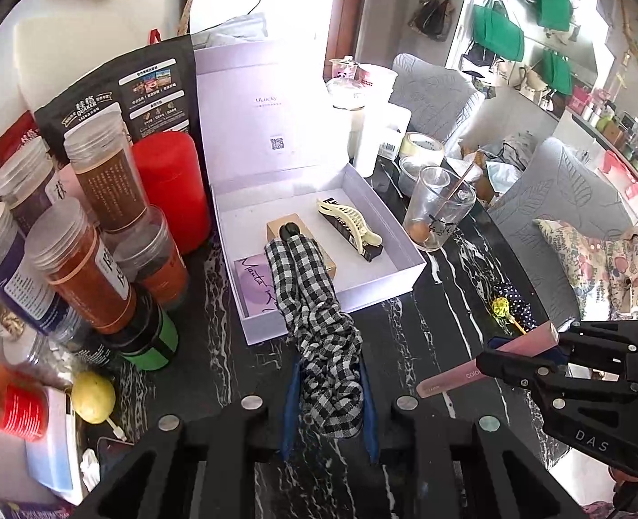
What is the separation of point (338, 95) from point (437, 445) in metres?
0.50

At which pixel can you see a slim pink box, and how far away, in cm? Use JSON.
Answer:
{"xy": [455, 378], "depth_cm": 17.2}

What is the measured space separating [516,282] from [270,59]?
0.59 m

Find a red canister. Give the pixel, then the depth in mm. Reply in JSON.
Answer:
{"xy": [171, 186], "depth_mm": 272}

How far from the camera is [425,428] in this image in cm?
6.2

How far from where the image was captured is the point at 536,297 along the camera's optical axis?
376 mm

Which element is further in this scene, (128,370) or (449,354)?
(449,354)

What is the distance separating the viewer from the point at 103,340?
0.20 meters

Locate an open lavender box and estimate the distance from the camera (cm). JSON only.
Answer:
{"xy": [373, 285], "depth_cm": 29.8}

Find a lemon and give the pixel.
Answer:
[93,397]

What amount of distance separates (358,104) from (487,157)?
5.865 feet

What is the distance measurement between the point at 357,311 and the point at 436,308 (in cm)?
11.2

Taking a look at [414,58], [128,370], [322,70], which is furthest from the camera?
[414,58]

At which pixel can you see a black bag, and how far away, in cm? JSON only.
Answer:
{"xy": [148, 91], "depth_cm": 27.4}

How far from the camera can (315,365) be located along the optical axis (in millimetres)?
100

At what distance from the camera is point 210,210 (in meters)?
0.41

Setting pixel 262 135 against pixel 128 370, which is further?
pixel 262 135

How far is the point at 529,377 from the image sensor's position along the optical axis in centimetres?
10.8

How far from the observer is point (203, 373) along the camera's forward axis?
265 mm

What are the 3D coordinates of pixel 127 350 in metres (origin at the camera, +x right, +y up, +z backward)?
(-0.184, -0.082, -0.206)

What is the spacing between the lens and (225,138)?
0.38m

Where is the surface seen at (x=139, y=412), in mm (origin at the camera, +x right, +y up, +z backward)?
(-202, -165, -222)
